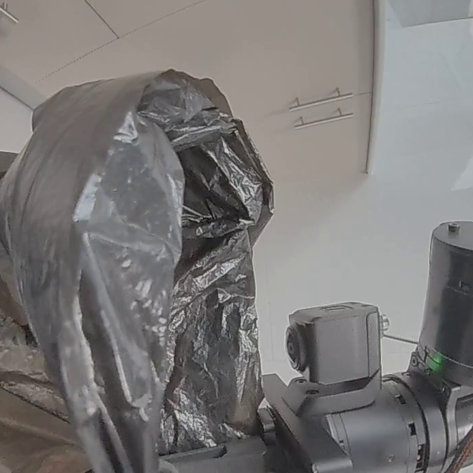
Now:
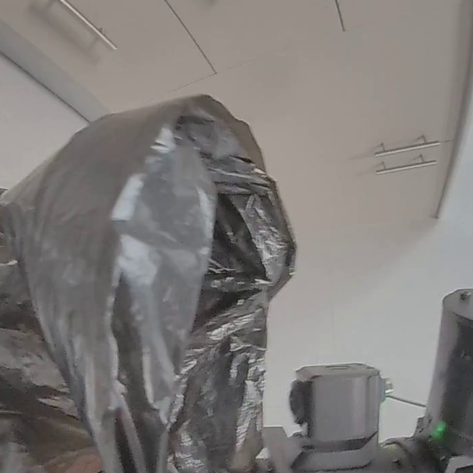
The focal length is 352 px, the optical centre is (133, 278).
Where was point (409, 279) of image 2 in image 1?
[340, 232]
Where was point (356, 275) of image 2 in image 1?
[288, 231]
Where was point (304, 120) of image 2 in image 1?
[213, 78]
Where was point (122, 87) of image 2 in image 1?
[32, 58]
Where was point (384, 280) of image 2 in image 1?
[315, 235]
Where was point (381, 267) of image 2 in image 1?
[312, 222]
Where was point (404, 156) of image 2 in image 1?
[321, 110]
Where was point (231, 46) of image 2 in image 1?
[128, 10]
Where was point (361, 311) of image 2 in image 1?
[294, 266]
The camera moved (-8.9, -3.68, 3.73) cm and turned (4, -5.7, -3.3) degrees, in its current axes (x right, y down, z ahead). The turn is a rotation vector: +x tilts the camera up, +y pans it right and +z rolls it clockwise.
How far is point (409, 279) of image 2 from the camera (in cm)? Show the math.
In image 1: (340, 232)
Lens distortion: too large to triangulate
Depth by eye ≈ 90.6 cm
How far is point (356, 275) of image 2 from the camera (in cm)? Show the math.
In image 1: (288, 231)
Lens distortion: too large to triangulate
Depth by eye ≈ 101.1 cm
